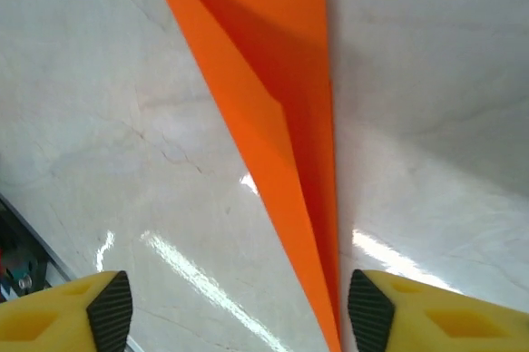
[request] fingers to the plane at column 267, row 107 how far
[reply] The gap is 97 mm.
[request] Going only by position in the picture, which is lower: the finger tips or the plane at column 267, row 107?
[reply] The finger tips are lower in the picture.
